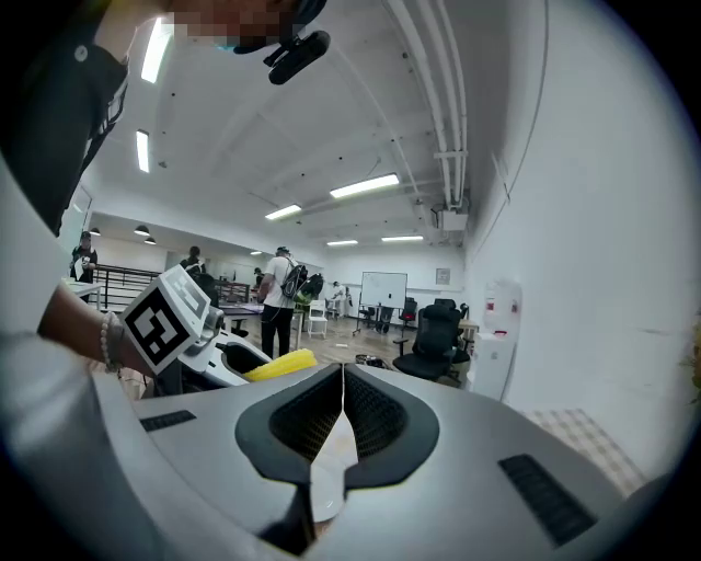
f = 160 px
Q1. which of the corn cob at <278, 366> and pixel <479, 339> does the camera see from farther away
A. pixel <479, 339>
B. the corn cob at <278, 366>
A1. A

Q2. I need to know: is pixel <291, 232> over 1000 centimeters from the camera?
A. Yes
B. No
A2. B

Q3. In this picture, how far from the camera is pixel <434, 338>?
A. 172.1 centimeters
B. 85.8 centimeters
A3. A

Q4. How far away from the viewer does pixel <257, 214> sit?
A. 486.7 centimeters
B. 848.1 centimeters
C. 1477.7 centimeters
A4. A

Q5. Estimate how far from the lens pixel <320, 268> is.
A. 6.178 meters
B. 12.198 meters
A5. A

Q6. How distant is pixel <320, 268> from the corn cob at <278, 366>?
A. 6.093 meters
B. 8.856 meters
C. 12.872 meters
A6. A

